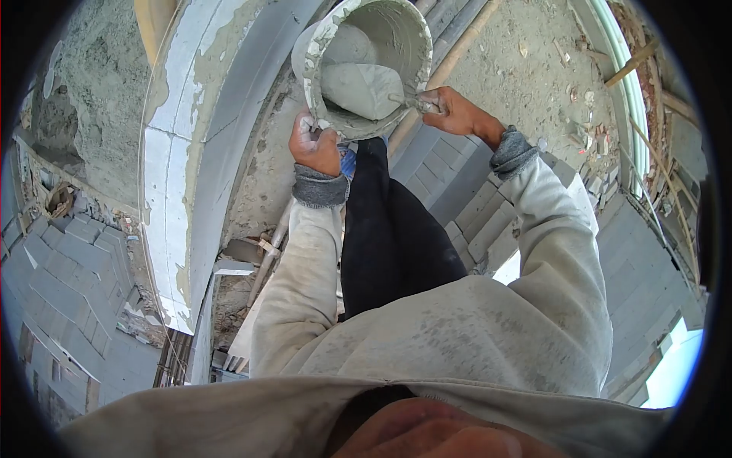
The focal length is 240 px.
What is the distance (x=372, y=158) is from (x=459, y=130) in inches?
17.98

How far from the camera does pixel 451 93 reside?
0.30 meters

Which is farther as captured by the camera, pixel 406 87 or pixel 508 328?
pixel 406 87

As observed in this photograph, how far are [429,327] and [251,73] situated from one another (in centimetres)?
56.4

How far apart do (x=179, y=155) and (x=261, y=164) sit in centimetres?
85.5

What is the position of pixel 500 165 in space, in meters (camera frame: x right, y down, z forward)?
(0.221, -0.109, 0.304)

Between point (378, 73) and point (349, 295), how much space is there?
0.45 metres

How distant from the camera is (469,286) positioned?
0.29 m

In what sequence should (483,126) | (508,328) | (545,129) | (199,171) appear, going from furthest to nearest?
(545,129)
(199,171)
(483,126)
(508,328)

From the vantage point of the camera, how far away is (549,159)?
1.533 ft

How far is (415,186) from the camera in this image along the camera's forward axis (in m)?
1.09

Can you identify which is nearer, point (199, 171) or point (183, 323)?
point (199, 171)

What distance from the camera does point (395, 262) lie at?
531 mm

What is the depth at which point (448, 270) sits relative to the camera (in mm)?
482

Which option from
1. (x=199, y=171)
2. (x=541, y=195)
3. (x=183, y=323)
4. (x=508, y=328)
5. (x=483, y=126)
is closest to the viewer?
(x=508, y=328)

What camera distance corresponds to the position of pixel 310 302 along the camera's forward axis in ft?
1.10

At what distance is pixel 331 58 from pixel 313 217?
32.1 cm

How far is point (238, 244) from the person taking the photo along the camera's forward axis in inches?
54.25

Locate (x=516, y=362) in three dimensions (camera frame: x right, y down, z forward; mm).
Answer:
(148, 119, 159)

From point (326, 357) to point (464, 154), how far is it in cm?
91.8

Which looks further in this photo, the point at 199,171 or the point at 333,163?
the point at 199,171

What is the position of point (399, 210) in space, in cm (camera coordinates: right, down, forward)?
(10.8, -6.4, 60.4)

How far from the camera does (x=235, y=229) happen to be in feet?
4.42
